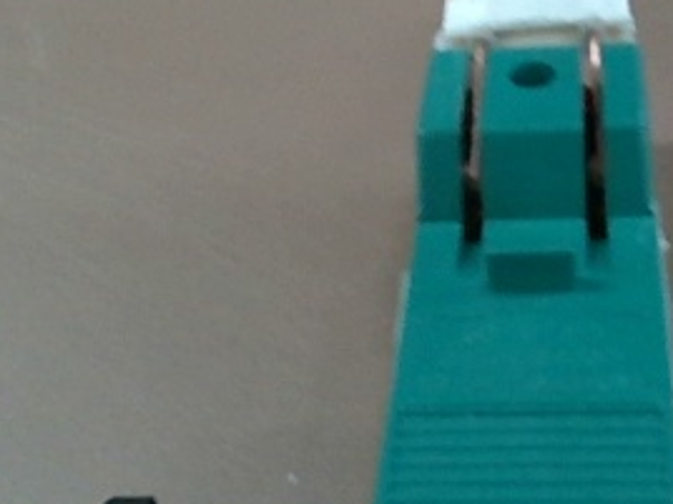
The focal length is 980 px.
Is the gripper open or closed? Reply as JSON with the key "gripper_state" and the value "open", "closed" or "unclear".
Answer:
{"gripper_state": "unclear"}
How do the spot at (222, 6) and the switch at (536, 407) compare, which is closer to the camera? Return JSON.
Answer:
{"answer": "switch at (536, 407)"}
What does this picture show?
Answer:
A blurry close-up shows a teal plastic device with two slots holding metal strips, a ribbed lower part and a white piece at its top, against a plain grey-brown surface.
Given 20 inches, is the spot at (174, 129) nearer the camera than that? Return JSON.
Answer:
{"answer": true}
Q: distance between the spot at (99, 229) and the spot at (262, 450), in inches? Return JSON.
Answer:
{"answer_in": 3.2}
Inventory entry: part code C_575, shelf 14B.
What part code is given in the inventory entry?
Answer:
C_575
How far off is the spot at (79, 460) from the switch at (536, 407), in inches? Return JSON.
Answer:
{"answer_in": 3.7}
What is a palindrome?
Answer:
A palindrome is a word or phrase that reads the same forwards and backwards, such as "level".
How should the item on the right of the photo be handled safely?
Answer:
Make sure it isn't connected to power, then hold it by its plastic body and keep off the exposed metal strips.
